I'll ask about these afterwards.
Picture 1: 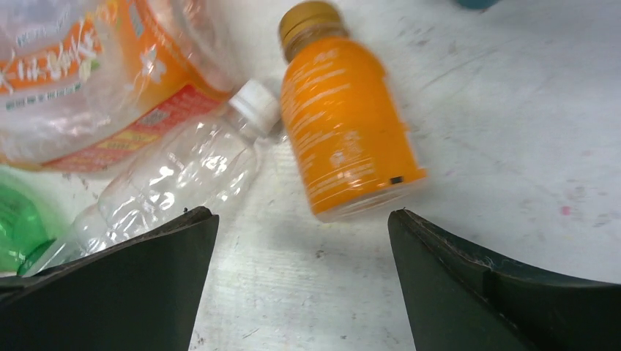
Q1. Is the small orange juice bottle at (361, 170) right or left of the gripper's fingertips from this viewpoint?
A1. right

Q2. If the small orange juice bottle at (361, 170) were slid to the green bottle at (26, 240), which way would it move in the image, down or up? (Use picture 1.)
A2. down

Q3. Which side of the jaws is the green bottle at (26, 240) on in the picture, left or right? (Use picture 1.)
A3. left

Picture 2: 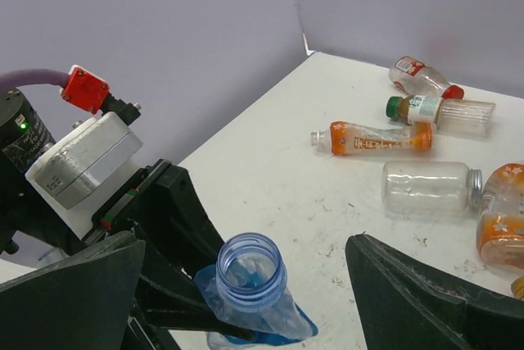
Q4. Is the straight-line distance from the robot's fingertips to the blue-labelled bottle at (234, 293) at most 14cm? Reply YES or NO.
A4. YES

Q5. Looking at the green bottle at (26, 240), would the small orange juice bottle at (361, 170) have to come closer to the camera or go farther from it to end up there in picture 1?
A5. farther

